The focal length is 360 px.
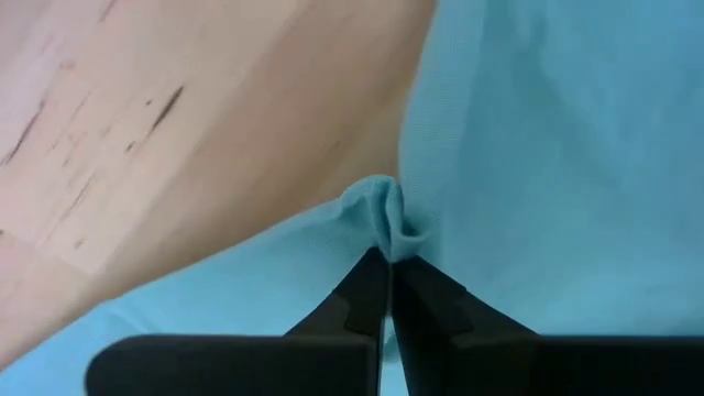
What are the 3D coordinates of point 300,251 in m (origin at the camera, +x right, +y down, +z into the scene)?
(-0.020, 0.018, 0.132)

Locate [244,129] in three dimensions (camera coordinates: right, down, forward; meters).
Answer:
(-0.037, -0.024, 0.120)

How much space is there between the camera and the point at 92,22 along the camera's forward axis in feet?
0.34

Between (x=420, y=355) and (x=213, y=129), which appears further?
(x=213, y=129)

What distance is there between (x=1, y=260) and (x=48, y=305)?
0.90 inches

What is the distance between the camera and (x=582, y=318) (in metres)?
0.15

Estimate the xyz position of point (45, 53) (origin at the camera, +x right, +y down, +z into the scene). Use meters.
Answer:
(-0.092, -0.044, 0.105)

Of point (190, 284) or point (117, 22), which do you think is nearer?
point (117, 22)

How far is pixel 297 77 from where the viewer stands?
11.6cm

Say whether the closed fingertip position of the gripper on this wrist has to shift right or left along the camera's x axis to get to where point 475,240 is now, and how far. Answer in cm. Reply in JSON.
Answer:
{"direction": "right", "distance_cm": 3.6}

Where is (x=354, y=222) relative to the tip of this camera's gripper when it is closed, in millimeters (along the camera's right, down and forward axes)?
(-10, -11, 19)

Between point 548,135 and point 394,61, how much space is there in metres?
0.06

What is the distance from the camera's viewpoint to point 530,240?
14.0 centimetres

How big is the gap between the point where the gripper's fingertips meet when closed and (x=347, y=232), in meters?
0.03

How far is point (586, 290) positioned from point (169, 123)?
175 millimetres

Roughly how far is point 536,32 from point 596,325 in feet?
0.41

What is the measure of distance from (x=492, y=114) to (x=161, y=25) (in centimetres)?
10.9

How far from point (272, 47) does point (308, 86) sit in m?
0.02

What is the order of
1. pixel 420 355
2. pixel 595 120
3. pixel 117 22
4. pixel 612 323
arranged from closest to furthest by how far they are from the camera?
pixel 420 355 < pixel 117 22 < pixel 595 120 < pixel 612 323

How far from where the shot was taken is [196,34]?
108mm

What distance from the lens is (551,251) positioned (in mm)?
142

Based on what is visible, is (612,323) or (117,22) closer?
(117,22)

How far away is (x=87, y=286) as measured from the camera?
13.5cm

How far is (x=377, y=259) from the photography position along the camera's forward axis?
0.09m

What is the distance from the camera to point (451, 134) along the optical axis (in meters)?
0.12

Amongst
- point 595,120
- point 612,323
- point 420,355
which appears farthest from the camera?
point 612,323

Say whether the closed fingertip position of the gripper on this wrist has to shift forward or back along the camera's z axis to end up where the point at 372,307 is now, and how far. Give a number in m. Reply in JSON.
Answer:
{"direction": "back", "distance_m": 0.043}
